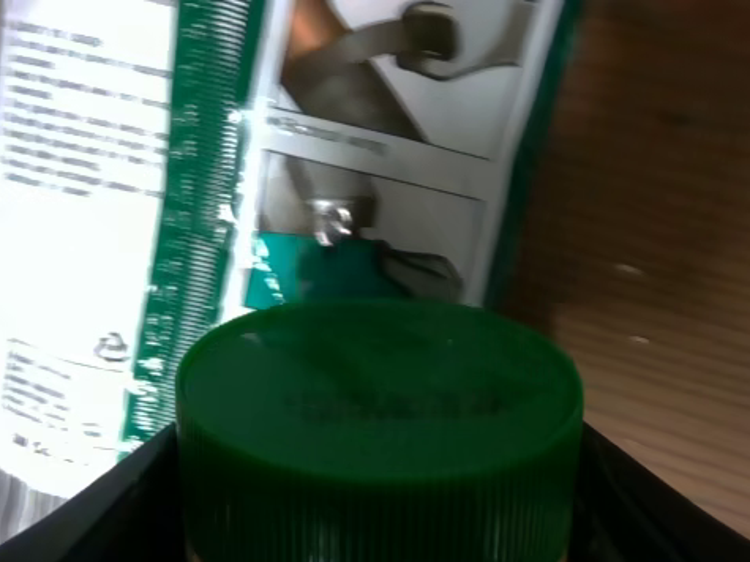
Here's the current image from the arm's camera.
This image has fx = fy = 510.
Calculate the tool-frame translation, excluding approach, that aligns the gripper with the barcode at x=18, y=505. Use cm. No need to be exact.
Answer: The gripper should go 10 centimetres left and 4 centimetres down.
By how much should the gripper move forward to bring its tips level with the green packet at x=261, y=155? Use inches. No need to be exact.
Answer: 2 inches.
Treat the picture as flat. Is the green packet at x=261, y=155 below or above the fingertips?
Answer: The green packet at x=261, y=155 appears above the fingertips in the picture.
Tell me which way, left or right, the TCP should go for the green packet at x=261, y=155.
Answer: Left.
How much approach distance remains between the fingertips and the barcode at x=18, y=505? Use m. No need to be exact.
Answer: 0.03 metres.
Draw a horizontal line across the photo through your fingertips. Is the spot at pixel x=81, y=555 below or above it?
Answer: In the photo, the spot at pixel x=81, y=555 is below the fingertips.
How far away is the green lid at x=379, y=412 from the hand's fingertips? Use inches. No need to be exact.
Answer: 1 inch.
